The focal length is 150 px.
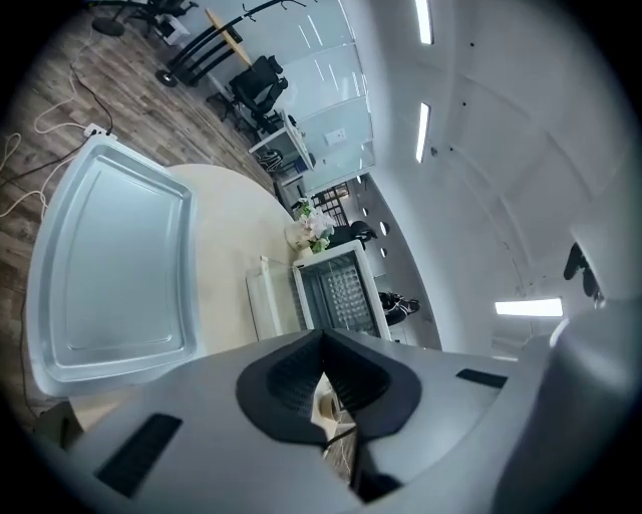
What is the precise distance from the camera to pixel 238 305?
1.011 ft

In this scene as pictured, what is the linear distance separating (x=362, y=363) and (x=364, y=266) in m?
0.428

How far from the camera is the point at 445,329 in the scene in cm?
259.3

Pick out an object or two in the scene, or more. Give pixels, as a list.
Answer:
- tray (109, 270)

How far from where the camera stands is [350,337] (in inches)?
3.41

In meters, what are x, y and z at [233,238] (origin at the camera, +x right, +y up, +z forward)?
(-0.210, 0.046, 0.334)

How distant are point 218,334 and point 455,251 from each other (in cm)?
417.6

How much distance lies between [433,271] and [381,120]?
11.971 ft

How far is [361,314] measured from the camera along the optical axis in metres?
0.458

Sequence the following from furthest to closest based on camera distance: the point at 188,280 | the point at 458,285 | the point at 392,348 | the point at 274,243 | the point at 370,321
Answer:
the point at 458,285 > the point at 274,243 > the point at 370,321 > the point at 188,280 > the point at 392,348

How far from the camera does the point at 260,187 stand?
494mm

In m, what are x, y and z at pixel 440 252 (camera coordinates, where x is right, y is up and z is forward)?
(2.853, 0.118, 3.070)

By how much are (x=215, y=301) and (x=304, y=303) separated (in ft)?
1.012

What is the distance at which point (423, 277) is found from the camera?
313.5 centimetres

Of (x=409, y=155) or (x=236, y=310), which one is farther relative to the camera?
(x=409, y=155)

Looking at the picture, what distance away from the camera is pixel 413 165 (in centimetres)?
339.4

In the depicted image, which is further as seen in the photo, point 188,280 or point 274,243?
point 274,243

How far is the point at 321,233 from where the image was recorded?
57.6 cm
